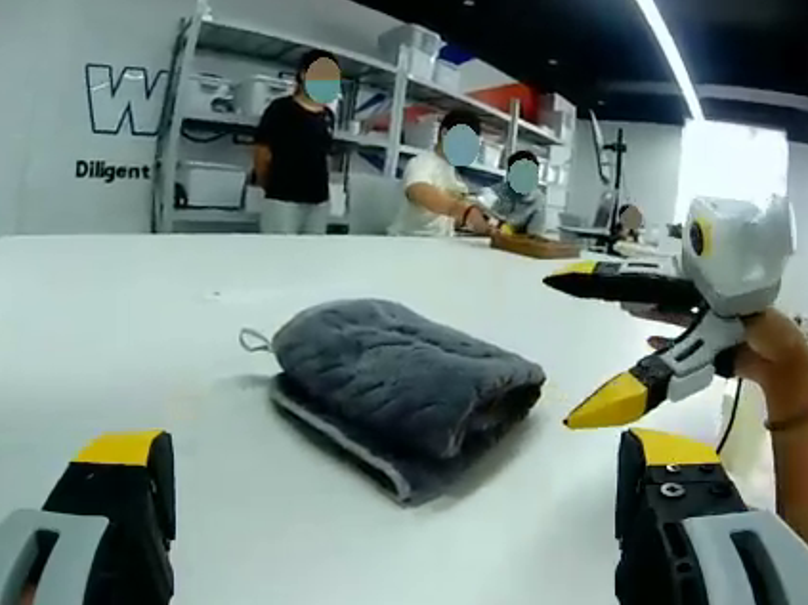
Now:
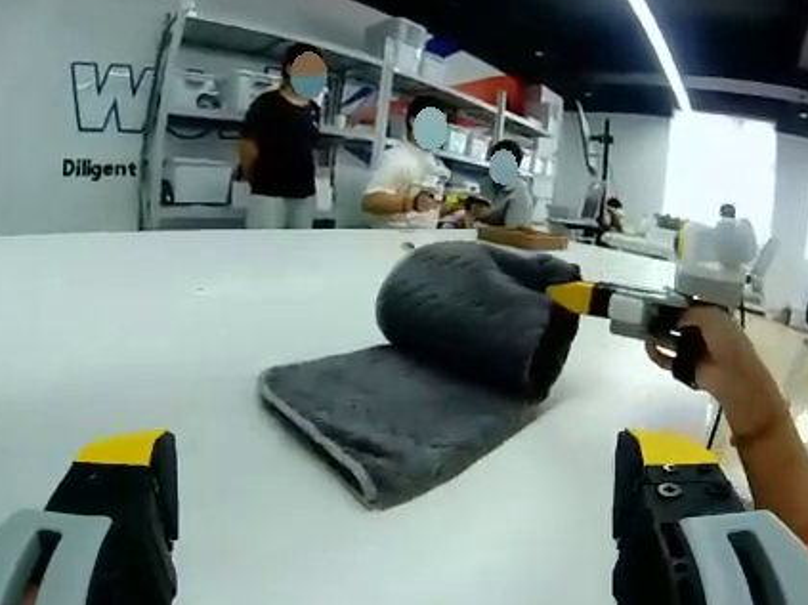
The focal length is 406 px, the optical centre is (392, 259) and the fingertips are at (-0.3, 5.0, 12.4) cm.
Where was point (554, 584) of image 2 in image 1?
[562, 586]
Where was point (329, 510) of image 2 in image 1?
[342, 512]
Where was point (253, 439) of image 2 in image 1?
[265, 441]
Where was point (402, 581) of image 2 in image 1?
[413, 580]
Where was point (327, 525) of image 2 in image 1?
[336, 527]
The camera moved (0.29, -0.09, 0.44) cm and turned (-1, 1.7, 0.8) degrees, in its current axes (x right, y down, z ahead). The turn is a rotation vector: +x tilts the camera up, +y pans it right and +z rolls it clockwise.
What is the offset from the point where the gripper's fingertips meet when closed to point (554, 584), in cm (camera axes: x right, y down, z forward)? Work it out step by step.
Match in image 1: (562, 586)
Lens distortion: too large to triangulate
Depth ≈ 13.5 cm
Right of the camera ≈ 7.8 cm
Down from the camera ≈ 15.6 cm
Offset = (right, down, depth) − fingertips = (7.8, 15.6, 13.5) − (-0.3, 5.0, 12.4) = (8.1, 10.6, 1.1) cm
Between the fingers? no
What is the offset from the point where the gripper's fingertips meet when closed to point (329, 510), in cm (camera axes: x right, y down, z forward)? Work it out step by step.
Match in image 1: (342, 512)
Lens distortion: too large to triangulate
Depth ≈ 18.6 cm
Right of the camera ≈ -3.4 cm
Down from the camera ≈ 13.5 cm
Offset = (right, down, depth) − fingertips = (-3.4, 13.5, 18.6) − (-0.3, 5.0, 12.4) = (-3.1, 8.5, 6.2) cm
Between the fingers? no
